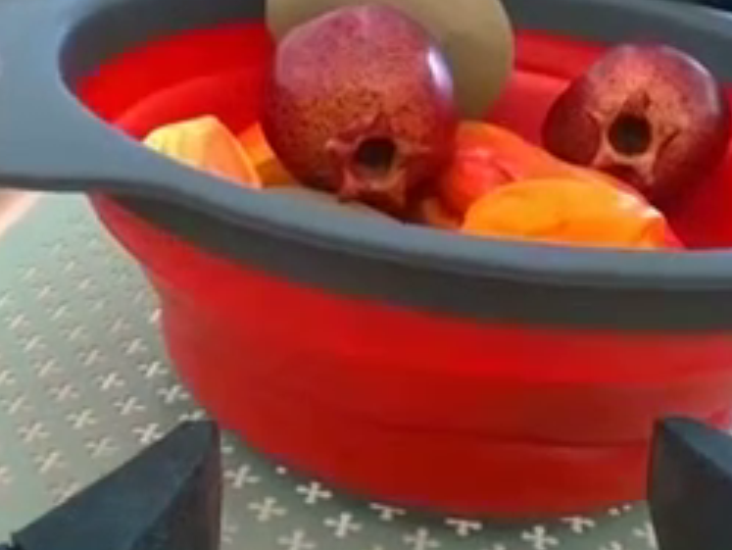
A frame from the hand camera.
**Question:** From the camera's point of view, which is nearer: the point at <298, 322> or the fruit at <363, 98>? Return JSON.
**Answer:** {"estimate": "point at <298, 322>"}

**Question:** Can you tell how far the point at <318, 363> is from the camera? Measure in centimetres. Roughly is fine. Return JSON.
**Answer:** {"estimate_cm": 16}

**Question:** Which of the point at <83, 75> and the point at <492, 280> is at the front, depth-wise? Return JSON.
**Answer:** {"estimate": "point at <492, 280>"}

